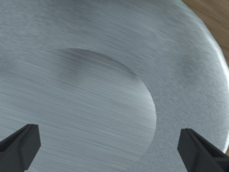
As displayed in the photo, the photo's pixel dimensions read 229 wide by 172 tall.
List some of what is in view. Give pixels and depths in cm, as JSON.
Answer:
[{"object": "plate", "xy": [110, 82], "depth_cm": 12.4}]

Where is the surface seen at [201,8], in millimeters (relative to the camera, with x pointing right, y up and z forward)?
(52, 46, 108)

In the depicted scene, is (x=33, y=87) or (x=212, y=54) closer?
(x=212, y=54)

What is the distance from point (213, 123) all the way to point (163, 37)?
0.068 m

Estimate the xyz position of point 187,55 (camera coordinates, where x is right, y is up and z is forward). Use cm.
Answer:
(4.1, 1.7, 10.2)

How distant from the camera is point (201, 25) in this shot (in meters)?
0.090

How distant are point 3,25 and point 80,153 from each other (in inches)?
4.25

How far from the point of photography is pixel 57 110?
133 mm

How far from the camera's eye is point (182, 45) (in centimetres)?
9.9

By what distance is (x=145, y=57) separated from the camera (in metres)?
0.111

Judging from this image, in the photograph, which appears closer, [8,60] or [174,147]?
[8,60]

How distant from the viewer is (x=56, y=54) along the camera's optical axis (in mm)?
115

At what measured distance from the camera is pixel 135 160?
0.155 m

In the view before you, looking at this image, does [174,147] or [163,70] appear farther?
[174,147]

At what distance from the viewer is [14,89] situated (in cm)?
12.5

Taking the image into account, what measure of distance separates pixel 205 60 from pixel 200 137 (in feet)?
0.139

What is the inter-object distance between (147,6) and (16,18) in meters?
0.070

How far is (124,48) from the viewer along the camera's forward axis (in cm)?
11.0
